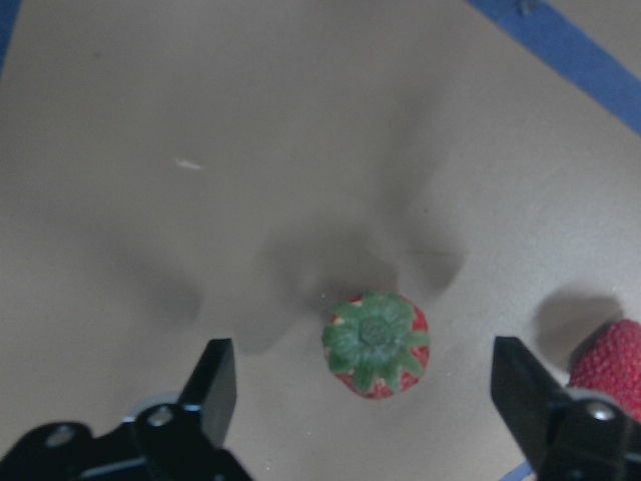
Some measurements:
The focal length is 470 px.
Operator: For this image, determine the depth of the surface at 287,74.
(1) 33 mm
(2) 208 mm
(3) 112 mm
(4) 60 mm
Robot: 3
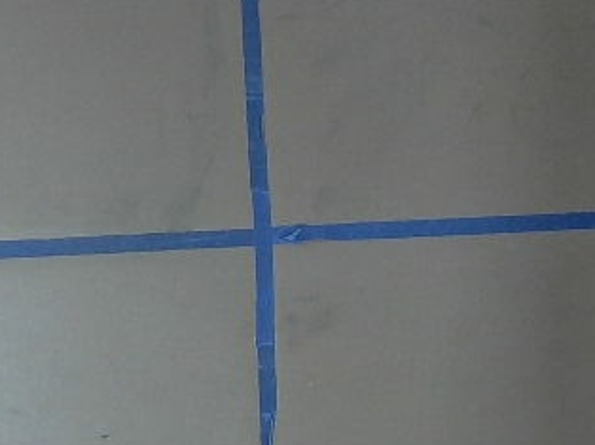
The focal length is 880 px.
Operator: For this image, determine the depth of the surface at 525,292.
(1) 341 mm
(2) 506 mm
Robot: 2
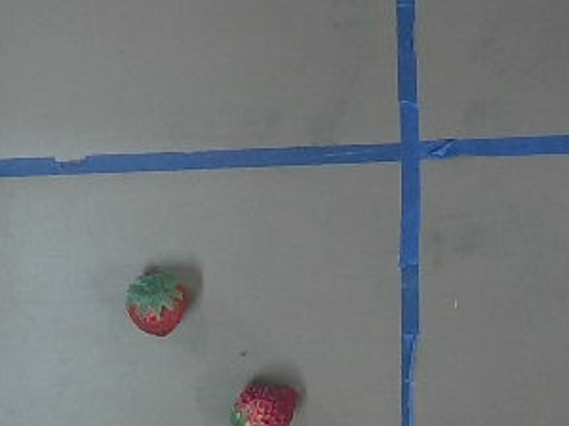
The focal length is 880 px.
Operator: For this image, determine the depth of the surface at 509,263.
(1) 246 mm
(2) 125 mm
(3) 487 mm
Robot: 3
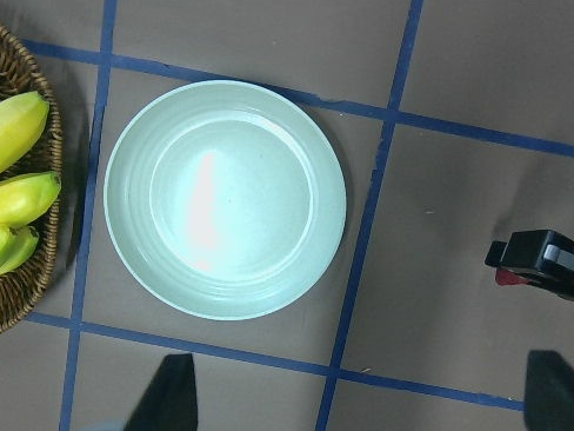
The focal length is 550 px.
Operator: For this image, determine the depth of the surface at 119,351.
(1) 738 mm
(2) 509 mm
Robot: 2
